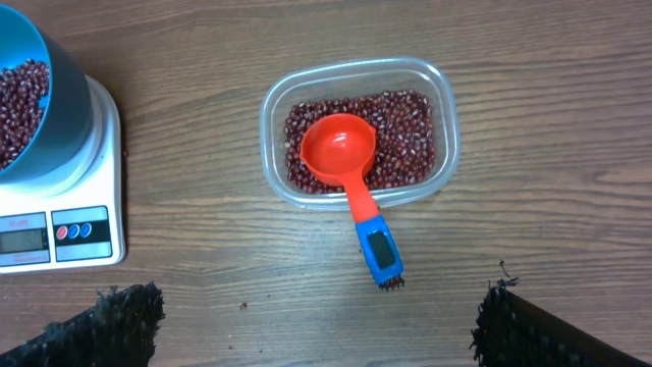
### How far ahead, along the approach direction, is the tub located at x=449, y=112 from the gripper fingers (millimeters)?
Around 187 mm forward.

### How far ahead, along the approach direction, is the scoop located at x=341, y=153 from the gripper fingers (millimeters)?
Around 213 mm forward.

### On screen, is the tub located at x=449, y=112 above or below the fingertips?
The tub located at x=449, y=112 appears above the fingertips in the photo.

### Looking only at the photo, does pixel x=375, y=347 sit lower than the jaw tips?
Yes.

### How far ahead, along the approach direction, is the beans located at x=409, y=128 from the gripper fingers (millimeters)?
Around 220 mm forward.

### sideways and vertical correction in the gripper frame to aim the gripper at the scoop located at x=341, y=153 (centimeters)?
Go 1.5 cm right and 3.0 cm down.

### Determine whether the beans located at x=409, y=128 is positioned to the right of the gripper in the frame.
yes

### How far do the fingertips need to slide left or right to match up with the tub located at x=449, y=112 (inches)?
It's 3.8 in right.

